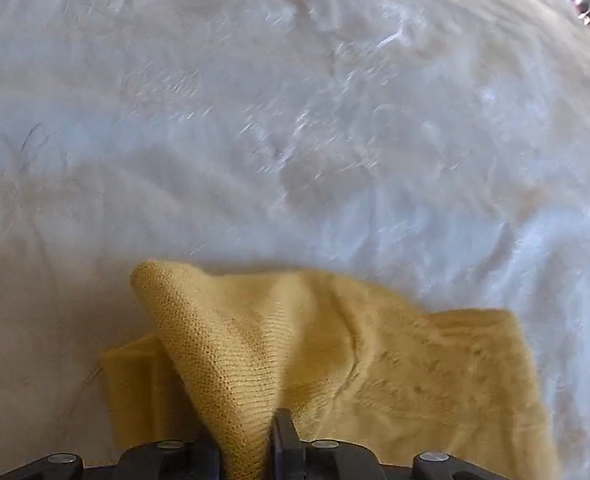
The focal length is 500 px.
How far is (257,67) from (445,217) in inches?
5.80

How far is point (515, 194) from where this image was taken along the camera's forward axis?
1.205 feet

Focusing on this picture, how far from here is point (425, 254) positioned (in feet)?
0.904

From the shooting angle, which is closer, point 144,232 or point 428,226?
point 144,232

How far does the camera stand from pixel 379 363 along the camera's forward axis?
0.192 m

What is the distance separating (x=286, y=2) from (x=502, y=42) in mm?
380

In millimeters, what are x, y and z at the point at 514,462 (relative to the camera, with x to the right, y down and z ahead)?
(104, 98, 195)

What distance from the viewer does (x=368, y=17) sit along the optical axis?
1.367 feet

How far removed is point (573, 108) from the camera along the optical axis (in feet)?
1.989

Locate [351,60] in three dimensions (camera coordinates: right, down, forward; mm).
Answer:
(44, -135, 352)

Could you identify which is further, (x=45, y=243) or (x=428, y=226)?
(x=428, y=226)

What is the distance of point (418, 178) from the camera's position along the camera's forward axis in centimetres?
30.5

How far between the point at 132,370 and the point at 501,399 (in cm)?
16.7

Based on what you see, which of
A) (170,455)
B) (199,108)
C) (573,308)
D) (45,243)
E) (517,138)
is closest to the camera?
(170,455)

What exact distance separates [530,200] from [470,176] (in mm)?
75

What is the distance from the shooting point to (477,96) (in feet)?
1.425

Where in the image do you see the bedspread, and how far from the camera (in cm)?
[54, 96], 20.7 cm

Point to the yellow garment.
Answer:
[227, 356]

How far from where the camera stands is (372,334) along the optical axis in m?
0.195
